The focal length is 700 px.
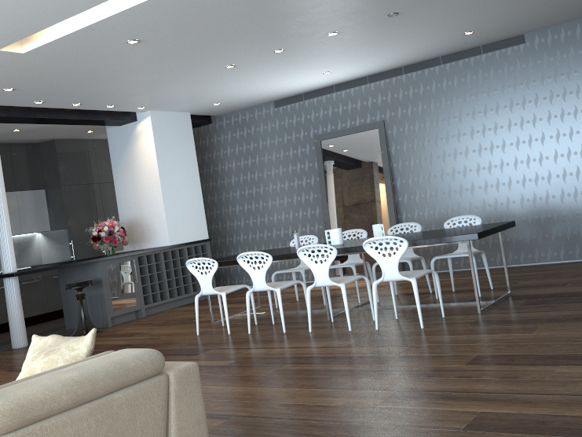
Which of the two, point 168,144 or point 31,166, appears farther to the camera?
point 31,166

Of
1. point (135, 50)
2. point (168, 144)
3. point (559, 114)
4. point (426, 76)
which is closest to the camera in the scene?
point (135, 50)

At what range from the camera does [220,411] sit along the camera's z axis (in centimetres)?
438

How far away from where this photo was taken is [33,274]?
35.9 feet

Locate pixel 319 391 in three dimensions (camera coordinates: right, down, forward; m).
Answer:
(0.18, 1.11, 4.54)

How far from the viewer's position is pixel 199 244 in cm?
1104

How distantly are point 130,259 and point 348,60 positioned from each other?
4060 mm

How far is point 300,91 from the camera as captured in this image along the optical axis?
10835 mm

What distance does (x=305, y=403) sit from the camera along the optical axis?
429 centimetres

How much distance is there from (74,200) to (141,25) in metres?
6.37

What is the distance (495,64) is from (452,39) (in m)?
0.91

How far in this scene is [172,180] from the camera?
10.6m

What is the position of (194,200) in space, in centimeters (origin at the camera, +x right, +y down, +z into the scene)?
(-153, -29, 1098)

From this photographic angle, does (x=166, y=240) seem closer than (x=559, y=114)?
No

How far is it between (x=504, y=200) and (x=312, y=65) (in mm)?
3150

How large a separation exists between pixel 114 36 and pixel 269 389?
3.52 m

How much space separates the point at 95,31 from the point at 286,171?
5615mm

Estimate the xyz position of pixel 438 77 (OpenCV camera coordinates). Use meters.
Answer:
(2.06, -1.98, 9.81)

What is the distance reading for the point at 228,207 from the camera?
39.4 ft

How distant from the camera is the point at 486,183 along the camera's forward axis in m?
9.60

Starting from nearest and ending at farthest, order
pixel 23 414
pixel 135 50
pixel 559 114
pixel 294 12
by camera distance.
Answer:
pixel 23 414, pixel 294 12, pixel 135 50, pixel 559 114

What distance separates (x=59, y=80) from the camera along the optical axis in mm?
7576

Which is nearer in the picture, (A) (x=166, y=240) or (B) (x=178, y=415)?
(B) (x=178, y=415)
